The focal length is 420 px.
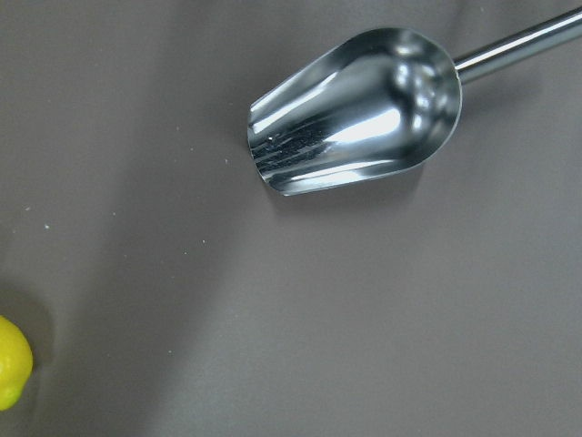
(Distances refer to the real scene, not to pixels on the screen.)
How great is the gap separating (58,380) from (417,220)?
295 millimetres

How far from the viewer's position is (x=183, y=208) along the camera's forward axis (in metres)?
0.315

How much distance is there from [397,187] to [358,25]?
4.92 inches

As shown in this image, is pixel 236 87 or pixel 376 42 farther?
pixel 236 87

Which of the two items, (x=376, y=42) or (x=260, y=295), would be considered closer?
(x=376, y=42)

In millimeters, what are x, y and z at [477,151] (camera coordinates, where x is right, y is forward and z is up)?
(140, 317, 49)

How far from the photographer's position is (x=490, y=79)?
317mm

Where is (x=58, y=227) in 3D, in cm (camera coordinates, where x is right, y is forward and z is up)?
(-17.5, 31.5, -0.7)

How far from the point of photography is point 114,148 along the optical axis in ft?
1.033

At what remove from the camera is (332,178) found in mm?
299

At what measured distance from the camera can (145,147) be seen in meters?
0.315

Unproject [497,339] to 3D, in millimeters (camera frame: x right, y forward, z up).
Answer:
(154, 316, -92)

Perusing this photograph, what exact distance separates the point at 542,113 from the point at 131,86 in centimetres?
31.0

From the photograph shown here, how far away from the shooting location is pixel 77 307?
0.314 m

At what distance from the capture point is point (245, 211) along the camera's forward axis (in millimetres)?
315

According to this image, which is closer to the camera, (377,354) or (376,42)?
(376,42)

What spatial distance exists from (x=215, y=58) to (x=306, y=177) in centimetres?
11.4

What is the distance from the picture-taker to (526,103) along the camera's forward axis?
31.7 centimetres

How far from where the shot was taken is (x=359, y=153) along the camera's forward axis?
0.295 metres

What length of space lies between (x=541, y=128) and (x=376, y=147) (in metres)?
0.133

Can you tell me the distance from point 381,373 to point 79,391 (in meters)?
0.227
